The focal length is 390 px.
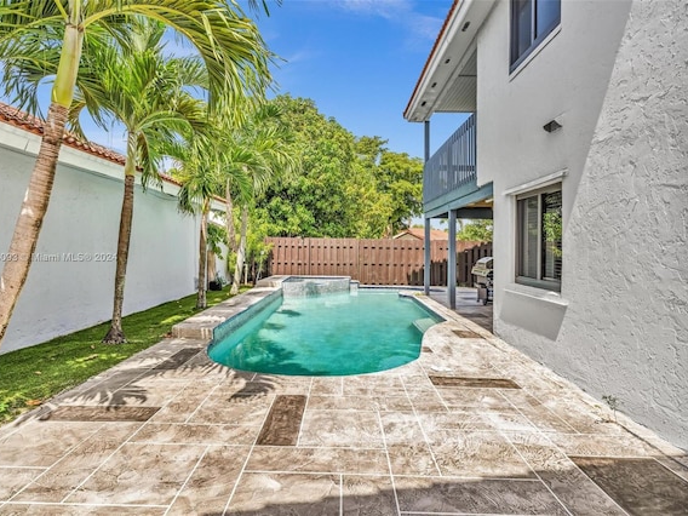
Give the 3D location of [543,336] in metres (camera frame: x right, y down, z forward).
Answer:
(2.76, 1.08, 5.34)

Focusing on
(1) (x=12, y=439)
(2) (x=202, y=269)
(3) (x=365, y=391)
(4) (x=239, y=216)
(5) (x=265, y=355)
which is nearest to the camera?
(1) (x=12, y=439)

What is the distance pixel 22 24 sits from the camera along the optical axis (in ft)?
13.6

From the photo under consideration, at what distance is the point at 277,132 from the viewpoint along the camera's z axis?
45.0ft

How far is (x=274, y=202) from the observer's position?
2308 cm

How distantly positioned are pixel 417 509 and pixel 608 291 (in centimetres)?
302

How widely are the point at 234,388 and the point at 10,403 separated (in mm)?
2108

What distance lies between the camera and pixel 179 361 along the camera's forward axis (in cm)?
539

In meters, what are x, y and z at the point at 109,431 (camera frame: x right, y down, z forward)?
(-1.98, 1.47, 3.31)

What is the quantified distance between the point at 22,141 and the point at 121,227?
170cm

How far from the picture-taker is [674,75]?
314cm

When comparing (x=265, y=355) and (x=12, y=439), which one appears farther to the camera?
(x=265, y=355)

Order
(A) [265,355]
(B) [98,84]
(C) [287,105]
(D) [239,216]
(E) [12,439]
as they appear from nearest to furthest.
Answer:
(E) [12,439]
(B) [98,84]
(A) [265,355]
(D) [239,216]
(C) [287,105]

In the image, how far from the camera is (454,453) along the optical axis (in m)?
2.97

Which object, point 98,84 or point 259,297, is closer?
point 98,84

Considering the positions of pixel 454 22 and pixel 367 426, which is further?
pixel 454 22

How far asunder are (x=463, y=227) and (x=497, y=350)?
47.1m

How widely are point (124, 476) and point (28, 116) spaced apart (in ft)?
22.7

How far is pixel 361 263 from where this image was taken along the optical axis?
18.6m

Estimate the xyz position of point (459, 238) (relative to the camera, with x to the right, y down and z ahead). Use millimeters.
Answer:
(13510, -2338, 45138)

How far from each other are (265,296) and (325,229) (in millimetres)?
13082

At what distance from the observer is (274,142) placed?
40.7 ft

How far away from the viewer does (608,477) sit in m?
2.66
